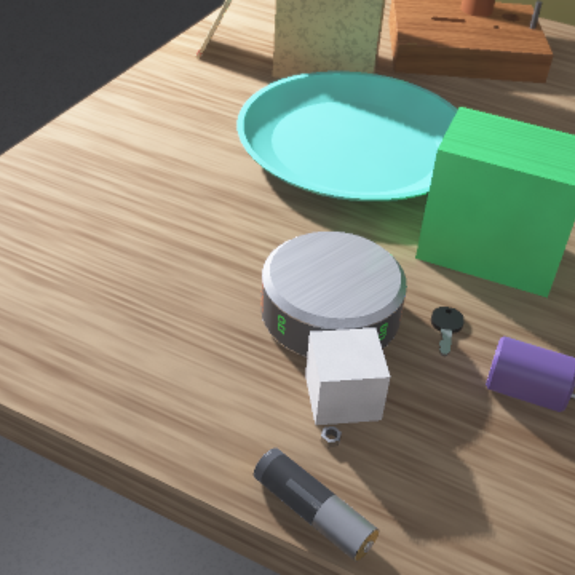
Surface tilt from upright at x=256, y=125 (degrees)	60
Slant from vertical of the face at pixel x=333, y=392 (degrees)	0
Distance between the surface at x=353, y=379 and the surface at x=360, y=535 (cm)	8.0
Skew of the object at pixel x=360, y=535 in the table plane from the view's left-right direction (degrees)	43
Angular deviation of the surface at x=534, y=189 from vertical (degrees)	0
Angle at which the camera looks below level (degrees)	42
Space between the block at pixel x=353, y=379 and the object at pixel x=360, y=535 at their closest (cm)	3.2
